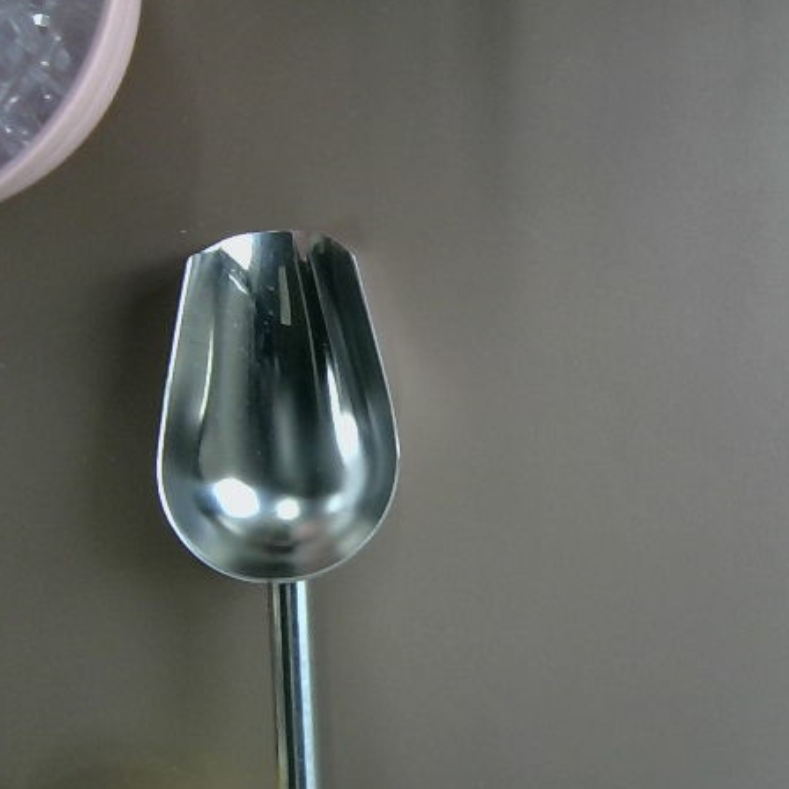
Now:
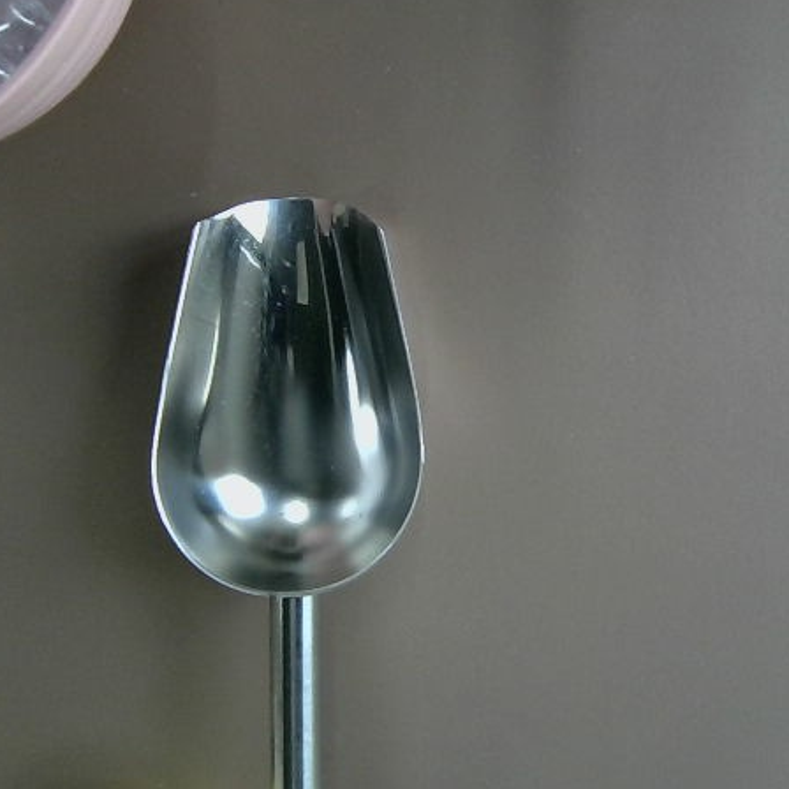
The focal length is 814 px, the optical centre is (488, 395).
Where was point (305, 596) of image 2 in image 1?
[298, 581]
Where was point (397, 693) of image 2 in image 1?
[386, 671]
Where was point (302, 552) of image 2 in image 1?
[294, 544]
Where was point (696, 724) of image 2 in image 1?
[657, 685]
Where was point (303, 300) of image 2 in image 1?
[286, 321]
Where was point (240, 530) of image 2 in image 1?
[238, 528]
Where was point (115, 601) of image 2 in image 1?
[127, 600]
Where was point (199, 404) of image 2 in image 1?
[198, 416]
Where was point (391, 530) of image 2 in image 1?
[373, 520]
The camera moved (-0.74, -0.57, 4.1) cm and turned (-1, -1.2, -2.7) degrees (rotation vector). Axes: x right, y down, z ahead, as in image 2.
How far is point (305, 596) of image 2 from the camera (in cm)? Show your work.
Same point in image 1: (298, 581)
Lens distortion: small
Corrected for the turn = (298, 581) rotated by (1, 1.2, 2.7) degrees = (308, 557)
Disparity in y = 557 − 596 = -39 px
Pixels from centre = 557 − 395 = 162 px
Depth = (focal length × move down − pixels from centre × move ahead) / disparity = (814 × (-0.57) − 162 × 4.1) / (-39) = (-463.98 − 664.2) / (-39) = -1128.18 / (-39) = 28.9 cm
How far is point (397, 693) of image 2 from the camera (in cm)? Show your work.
Same point in image 1: (386, 671)
Lens distortion: small
Corrected for the turn = (386, 671) rotated by (1, 1.2, 2.7) degrees = (391, 650)
Disparity in y = 650 − 693 = -43 px
Pixels from centre = 650 − 395 = 255 px
Depth = (focal length × move down − pixels from centre × move ahead) / disparity = (814 × (-0.57) − 255 × 4.1) / (-43) = (-463.98 − 1045.5) / (-43) = -1509.48 / (-43) = 35.1 cm
